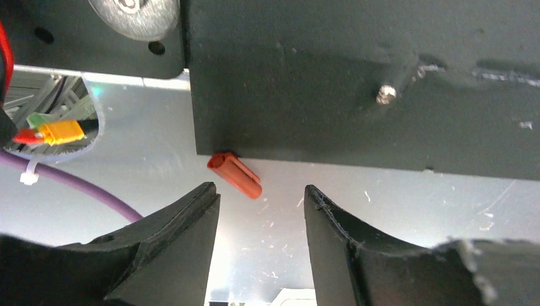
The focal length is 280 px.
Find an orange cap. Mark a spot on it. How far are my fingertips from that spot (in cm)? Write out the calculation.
Where the fingertips would meet: pixel (259, 187), depth ≈ 14.9 cm
Orange cap: pixel (225, 165), depth ≈ 15.7 cm
Forward = object depth - fingertip depth = 15.7 - 14.9 = 0.8 cm
Right of the fingertips ≈ -1.9 cm
Down from the fingertips ≈ -1.2 cm
Total distance = sqrt(forward^2 + right^2 + down^2) = sqrt(0.8^2 + (-1.9)^2 + (-1.2)^2) = 2.4 cm
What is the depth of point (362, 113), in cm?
13.7
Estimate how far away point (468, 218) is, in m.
0.227
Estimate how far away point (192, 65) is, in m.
0.116
